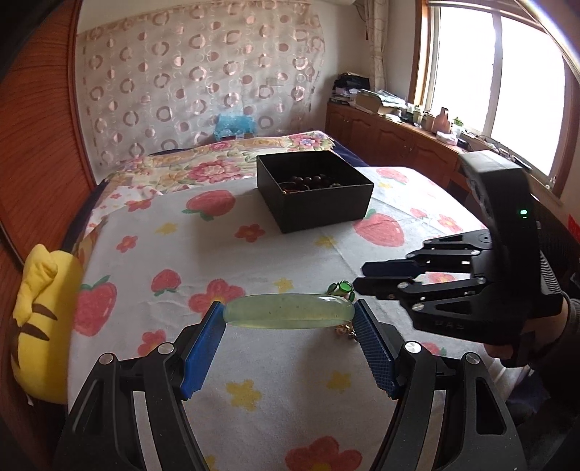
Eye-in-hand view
Input: Give me the range from the camera to the wooden cabinet @ (398, 141). Report lengths in mm. No need to be exact. Reply in plain English.
Output: Estimated at 1387 millimetres.
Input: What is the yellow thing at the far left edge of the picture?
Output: A soft, puffy yellow item with brown stripes
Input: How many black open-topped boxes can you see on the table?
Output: One
Input: How much more distant from the viewpoint is point (208, 99) than point (348, 415)? Report lengths in mm. No need to be exact. Reply in plain English.
Output: 1454 millimetres.
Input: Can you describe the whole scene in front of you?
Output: You are in a bedroom, facing a table covered with a white cloth printed with strawberries and flowers. A pale green translucent object is between your blue-tipped fingers, a black box with dark items inside sits farther back, and another black gripper reaches in from the right. Behind the table are a bed with a floral cover, a patterned curtain, a long wooden cabinet and a bright window.
Input: how far away is point (106, 186) from the camera in this shot
Report lengths in mm. No need to be exact. Reply in plain English.
Output: Roughly 828 millimetres from the viewpoint.
Input: If I'm looking through this camera, how far away is the white cloth @ (218, 260)? Report lengths in mm. No need to be exact. Reply in plain English.
Output: I'd estimate 239 millimetres.
